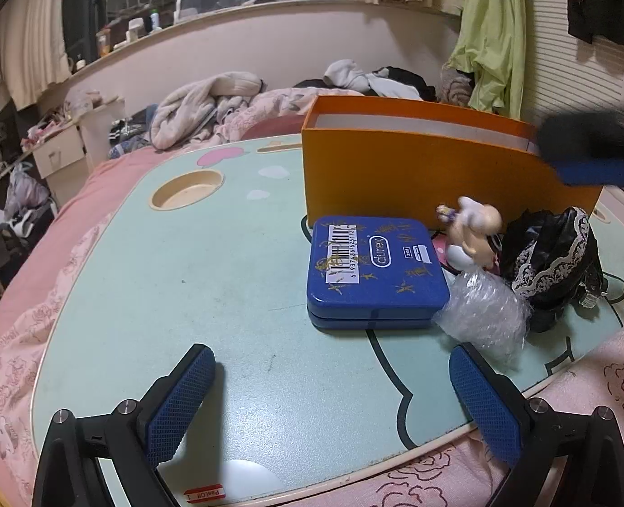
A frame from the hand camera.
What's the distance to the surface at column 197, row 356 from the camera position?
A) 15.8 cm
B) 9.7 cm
B
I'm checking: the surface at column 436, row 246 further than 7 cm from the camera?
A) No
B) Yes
B
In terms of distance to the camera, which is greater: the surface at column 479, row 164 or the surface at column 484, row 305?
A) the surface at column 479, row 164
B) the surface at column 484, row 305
A
